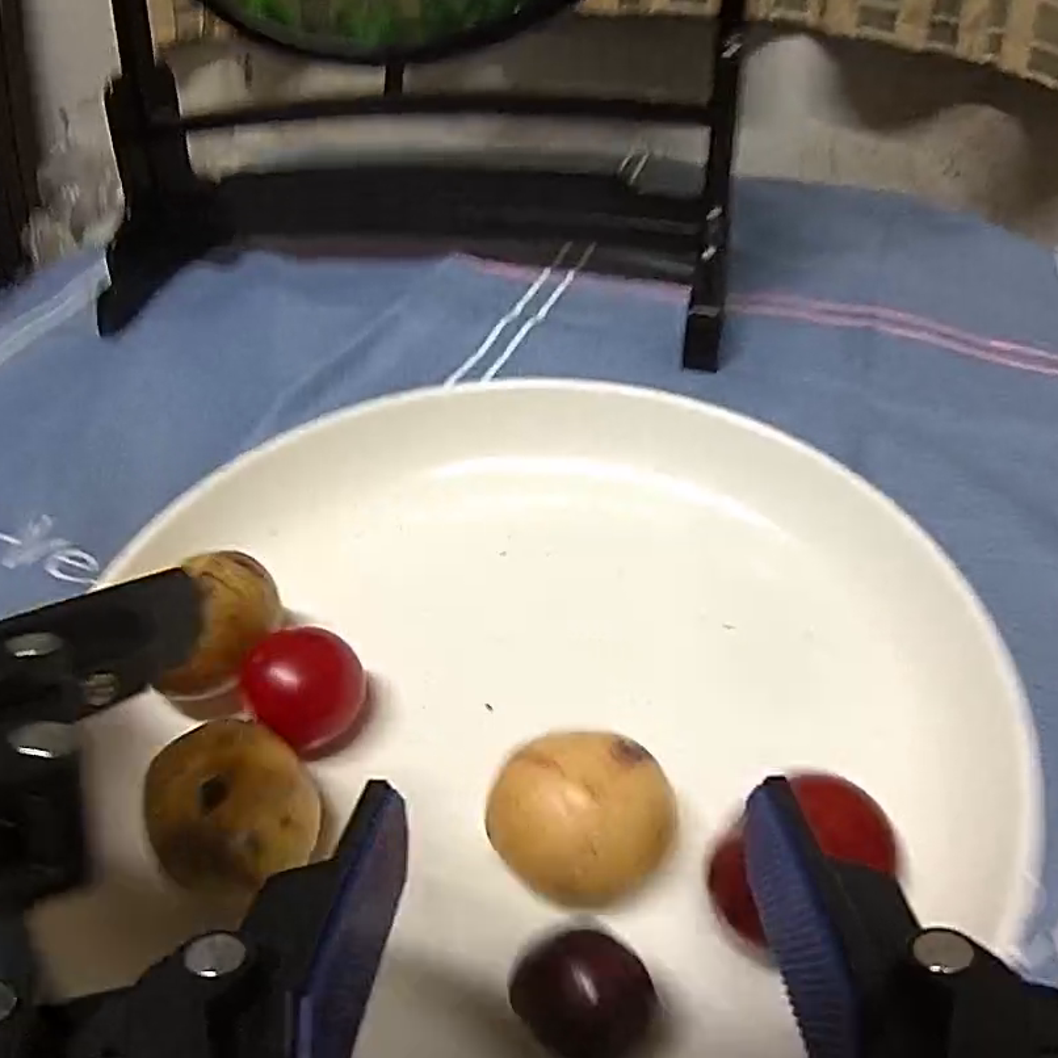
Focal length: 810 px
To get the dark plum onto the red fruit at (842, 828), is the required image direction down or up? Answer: up
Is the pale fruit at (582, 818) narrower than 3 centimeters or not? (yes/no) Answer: no
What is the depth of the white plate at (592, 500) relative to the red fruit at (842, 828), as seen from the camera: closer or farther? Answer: farther
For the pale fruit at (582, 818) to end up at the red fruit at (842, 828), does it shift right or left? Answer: right
